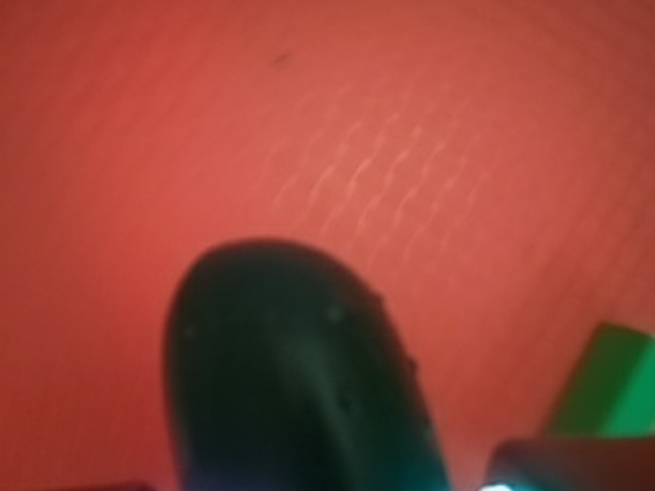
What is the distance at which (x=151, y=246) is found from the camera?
0.174 meters

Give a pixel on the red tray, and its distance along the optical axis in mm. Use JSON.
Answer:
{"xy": [384, 95], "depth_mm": 176}

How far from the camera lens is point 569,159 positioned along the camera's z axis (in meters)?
0.182

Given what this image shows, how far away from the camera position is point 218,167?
174 mm

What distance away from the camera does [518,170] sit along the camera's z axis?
181mm

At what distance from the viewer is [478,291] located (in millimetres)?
180

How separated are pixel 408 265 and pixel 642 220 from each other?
0.072 m

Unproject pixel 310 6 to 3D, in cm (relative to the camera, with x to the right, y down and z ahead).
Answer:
(-0.5, -6.5, 17.4)

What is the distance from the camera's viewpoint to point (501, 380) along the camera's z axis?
180 millimetres

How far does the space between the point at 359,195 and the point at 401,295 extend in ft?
0.101

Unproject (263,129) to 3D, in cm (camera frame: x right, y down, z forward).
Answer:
(-1.8, -3.2, 17.4)

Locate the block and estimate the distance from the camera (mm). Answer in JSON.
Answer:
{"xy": [623, 378], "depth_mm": 169}

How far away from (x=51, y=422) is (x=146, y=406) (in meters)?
0.028

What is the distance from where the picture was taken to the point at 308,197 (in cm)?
17.5

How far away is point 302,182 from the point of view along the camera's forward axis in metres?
0.175

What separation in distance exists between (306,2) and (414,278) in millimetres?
81
